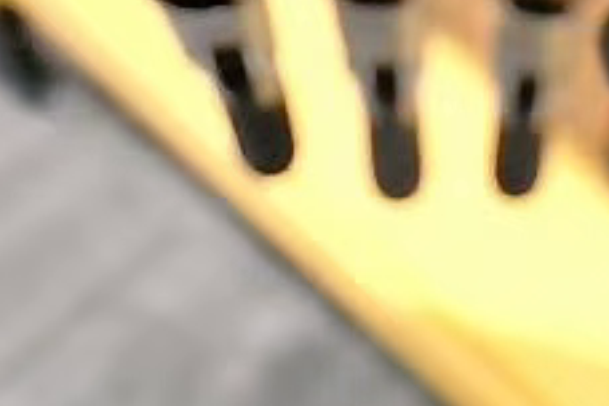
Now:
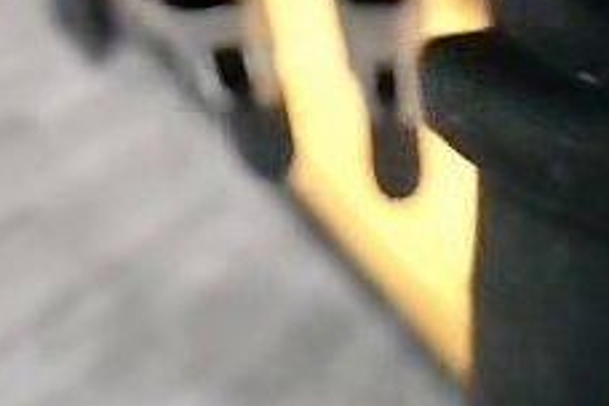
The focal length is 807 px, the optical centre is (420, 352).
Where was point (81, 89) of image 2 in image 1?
[20, 136]
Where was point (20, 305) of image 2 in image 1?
out of view
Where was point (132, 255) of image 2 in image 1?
[91, 296]
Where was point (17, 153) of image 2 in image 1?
out of view
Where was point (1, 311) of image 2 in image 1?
out of view
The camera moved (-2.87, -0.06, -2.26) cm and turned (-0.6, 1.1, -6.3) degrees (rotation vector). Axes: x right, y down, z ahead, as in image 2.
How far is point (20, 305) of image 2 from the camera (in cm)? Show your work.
Same point in image 1: out of view, so can't triangulate
Estimated depth ≈ 58.4 cm
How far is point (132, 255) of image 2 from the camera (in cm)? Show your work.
Same point in image 1: (91, 296)
Lens distortion: small
Corrected for the turn = (91, 296) rotated by (0.6, -1.1, 6.3) degrees = (81, 250)
Disparity in x = 81 − 132 = -51 px
Pixels from centre = 81 − 420 = -339 px
Depth = (focal length × move right − pixels from centre × move ahead) / disparity = (807 × (-2.87) − (-339) × (-2.26)) / (-51) = (-2316.09 − 766.14) / (-51) = -3082.23 / (-51) = 60.4 cm
